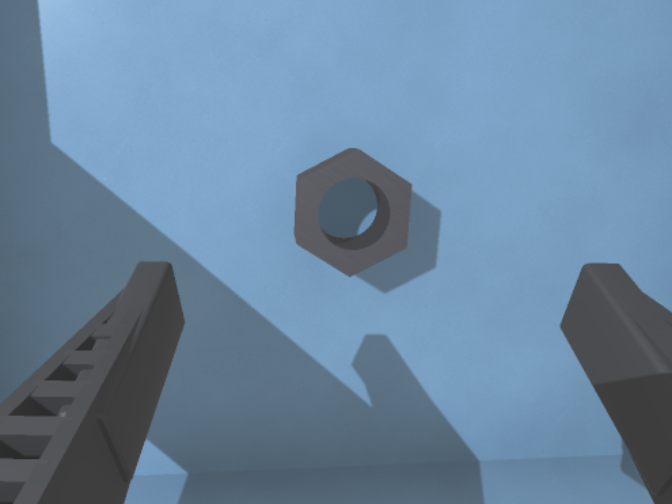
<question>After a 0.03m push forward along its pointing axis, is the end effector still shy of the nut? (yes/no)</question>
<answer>yes</answer>
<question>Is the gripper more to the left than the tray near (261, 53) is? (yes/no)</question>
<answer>no</answer>
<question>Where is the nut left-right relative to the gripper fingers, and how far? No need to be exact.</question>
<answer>0.01m to the right</answer>
